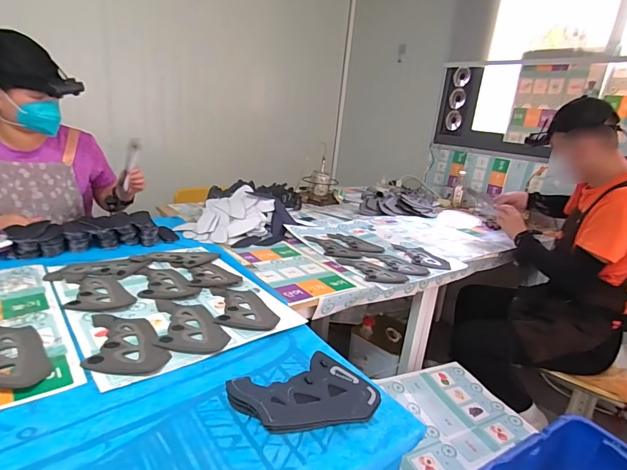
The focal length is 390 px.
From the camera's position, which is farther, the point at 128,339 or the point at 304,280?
the point at 304,280

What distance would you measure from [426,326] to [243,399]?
3.109 ft

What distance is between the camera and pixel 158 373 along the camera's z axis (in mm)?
623

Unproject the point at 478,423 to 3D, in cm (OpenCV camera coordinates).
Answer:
(48.9, 56.1, 111.8)

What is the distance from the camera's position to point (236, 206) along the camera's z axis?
4.680 ft

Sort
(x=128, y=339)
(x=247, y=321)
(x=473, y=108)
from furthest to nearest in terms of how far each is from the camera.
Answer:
(x=473, y=108)
(x=247, y=321)
(x=128, y=339)

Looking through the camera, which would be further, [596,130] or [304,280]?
[596,130]

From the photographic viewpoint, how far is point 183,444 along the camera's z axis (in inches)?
19.62

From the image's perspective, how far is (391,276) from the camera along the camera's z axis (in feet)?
3.63

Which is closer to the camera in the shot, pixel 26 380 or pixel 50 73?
pixel 26 380

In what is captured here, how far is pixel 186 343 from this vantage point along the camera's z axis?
70.1cm

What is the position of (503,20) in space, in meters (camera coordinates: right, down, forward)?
(1.070, -1.201, 2.183)

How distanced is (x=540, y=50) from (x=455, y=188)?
82.5cm

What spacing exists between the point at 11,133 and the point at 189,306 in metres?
0.96

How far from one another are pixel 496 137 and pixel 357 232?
125.9cm

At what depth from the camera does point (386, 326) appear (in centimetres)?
165.6

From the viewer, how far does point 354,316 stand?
2.27m

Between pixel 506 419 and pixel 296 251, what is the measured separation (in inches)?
32.35

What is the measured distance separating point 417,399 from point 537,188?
1413 millimetres

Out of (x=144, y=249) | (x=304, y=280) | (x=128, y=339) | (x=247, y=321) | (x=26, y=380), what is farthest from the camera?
(x=144, y=249)

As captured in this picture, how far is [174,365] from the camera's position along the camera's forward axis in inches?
25.33

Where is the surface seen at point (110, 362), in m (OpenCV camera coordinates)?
(-0.327, 0.207, 0.631)

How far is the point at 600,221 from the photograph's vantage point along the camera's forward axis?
117.1 cm
